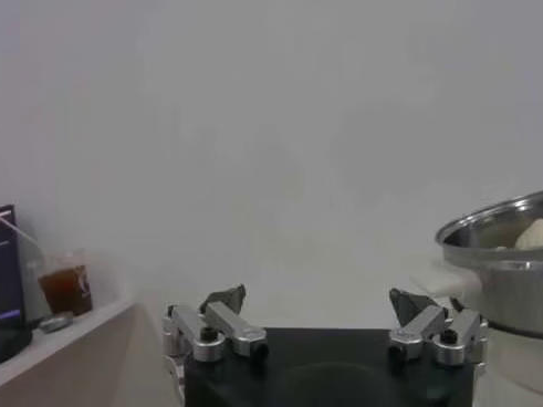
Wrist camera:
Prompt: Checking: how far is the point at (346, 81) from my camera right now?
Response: ~67.9 cm

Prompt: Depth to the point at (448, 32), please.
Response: ~63.9 cm

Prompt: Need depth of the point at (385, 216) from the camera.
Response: ~68.8 cm

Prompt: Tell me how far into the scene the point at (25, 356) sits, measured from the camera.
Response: ~53.6 cm

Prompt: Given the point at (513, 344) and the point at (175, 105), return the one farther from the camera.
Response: the point at (175, 105)

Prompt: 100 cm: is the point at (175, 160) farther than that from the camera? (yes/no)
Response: no

